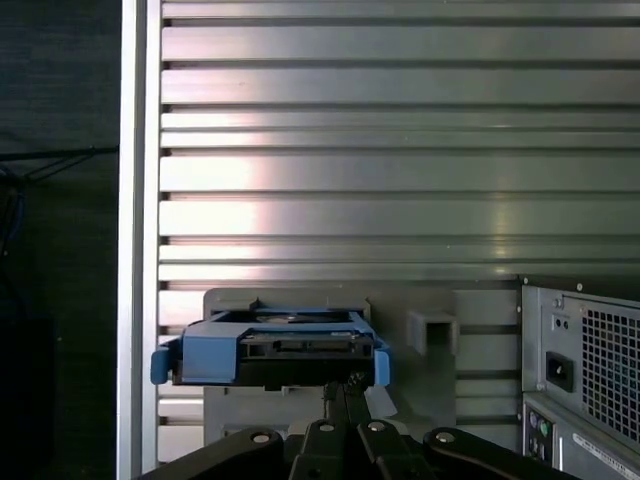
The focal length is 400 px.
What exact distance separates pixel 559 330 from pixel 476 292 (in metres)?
0.069

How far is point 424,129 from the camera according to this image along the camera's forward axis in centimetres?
35.3

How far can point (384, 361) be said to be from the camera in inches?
7.27

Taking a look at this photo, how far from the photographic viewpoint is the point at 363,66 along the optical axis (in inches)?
13.94

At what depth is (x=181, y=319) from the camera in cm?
34.9

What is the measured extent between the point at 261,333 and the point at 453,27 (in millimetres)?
319

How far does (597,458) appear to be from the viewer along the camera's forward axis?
24.6 centimetres

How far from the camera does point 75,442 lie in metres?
1.147

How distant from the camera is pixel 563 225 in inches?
13.81

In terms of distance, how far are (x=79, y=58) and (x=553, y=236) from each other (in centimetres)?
141.4

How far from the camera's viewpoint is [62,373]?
1.153m

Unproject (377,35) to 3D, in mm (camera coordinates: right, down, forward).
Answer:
(53, -189, 354)

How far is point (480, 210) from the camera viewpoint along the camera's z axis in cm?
35.1

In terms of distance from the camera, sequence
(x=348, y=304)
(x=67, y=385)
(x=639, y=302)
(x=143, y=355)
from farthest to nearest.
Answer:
1. (x=67, y=385)
2. (x=143, y=355)
3. (x=348, y=304)
4. (x=639, y=302)

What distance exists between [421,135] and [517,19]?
137 mm

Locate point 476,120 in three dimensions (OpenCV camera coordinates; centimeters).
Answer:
(14.1, -11.2, 35.3)

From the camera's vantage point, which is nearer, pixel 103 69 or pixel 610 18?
pixel 610 18

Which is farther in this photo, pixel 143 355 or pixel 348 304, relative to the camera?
pixel 143 355

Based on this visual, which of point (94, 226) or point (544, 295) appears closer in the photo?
point (544, 295)

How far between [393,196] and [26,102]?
1.363 metres

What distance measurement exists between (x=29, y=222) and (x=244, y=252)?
1.151m

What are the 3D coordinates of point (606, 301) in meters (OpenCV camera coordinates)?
(0.190, 0.037, 0.259)

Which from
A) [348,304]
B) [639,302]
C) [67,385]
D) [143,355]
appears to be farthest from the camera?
[67,385]
